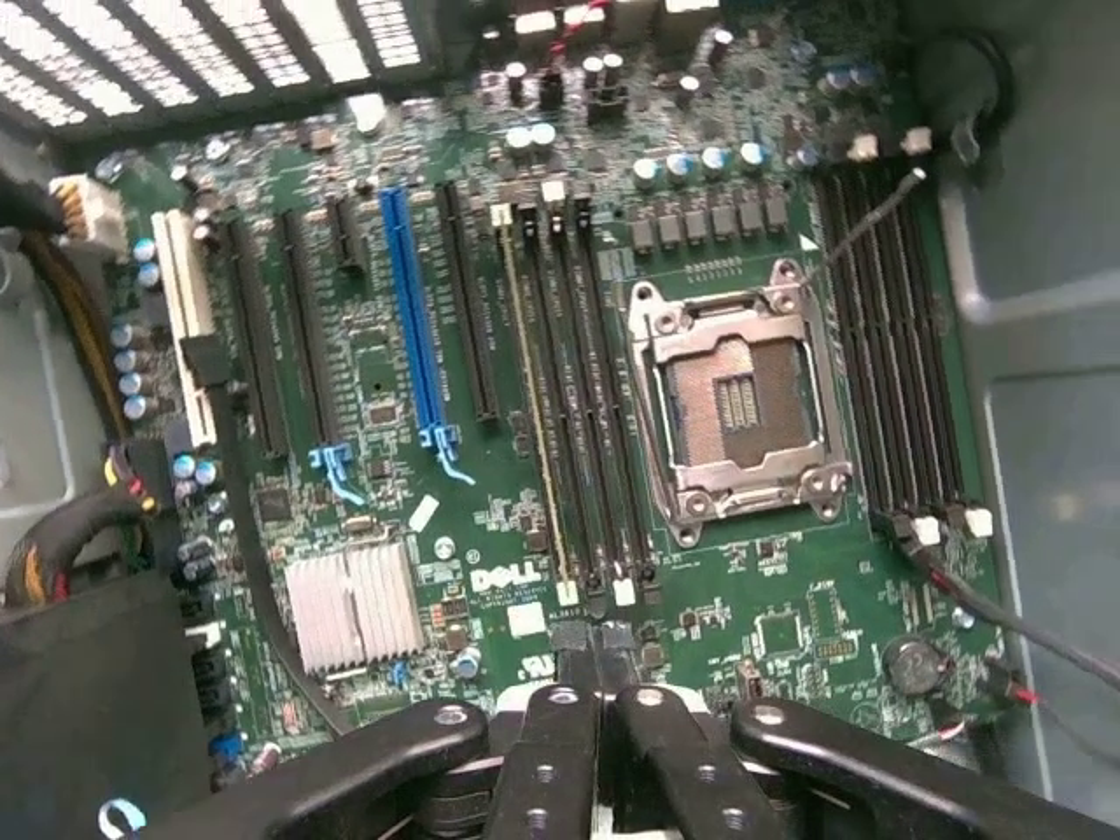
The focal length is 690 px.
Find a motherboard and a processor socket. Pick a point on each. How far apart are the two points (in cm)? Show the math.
Motherboard: pixel (578, 324), depth ≈ 25.9 cm
Processor socket: pixel (732, 368), depth ≈ 26.2 cm
Difference across the image ≈ 6.1 cm
Depth difference = 26.2 - 25.9 = 0.3 cm
Total distance = √(difference across the image² + depth difference²) = √(6.1² + 0.3²) = 6.1 cm
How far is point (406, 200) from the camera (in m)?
0.26
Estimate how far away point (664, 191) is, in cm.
26.4
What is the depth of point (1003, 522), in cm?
26.2
